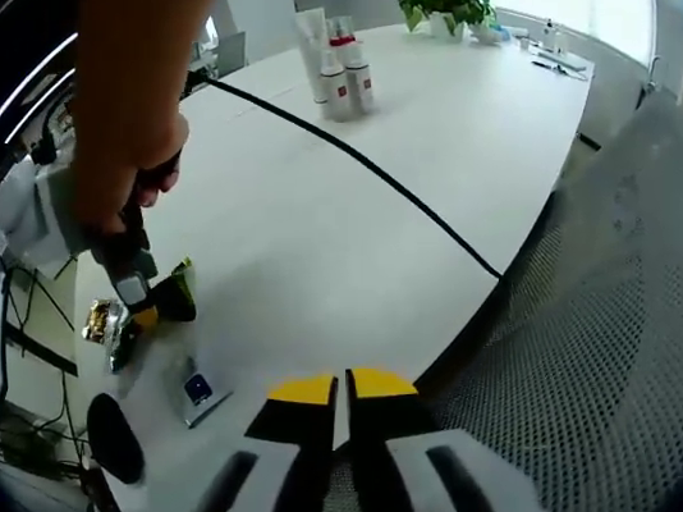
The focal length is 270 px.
(1) what depth is the white table located at (310, 234) at
Solution: 10.3 inches, roughly.
(2) How far away does pixel (495, 280) sit from the point where this was shot?
Solution: 7.8 inches, roughly.
(3) hey which is further back, pixel (128, 266) or pixel (504, 327)
Solution: Pixel (504, 327) lies farther out.
(4) What is the depth value of pixel (301, 161)?
Solution: I'd estimate 13.3 inches.
(5) Depth order question: does pixel (441, 213) come after pixel (436, 325) going away from the camera? Write 1 for yes and 0 for no.
Solution: 1
(6) Estimate how far from the lens pixel (150, 341) is.
Solution: Approximately 8.5 inches.
